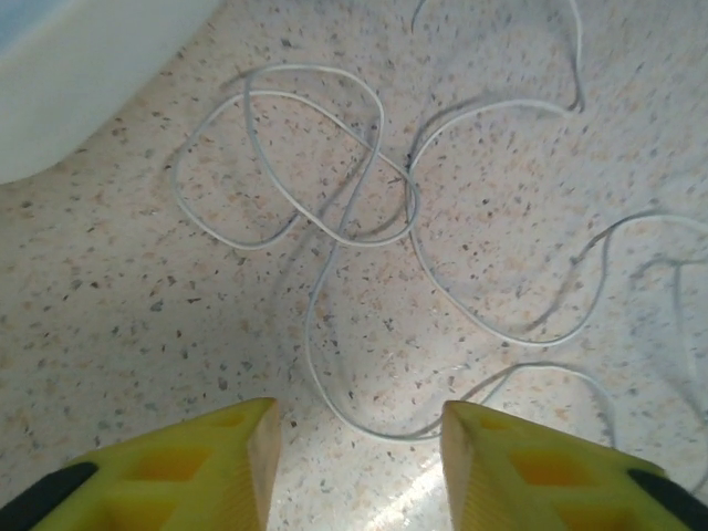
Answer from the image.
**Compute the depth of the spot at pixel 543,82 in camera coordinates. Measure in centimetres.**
18.5 centimetres

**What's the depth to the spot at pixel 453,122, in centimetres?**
17.4 centimetres

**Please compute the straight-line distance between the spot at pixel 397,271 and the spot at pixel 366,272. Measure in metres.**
0.012 metres

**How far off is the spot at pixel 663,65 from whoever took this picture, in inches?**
7.8 inches

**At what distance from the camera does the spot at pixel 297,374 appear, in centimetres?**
14.9 centimetres

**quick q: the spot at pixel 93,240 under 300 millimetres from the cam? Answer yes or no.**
yes

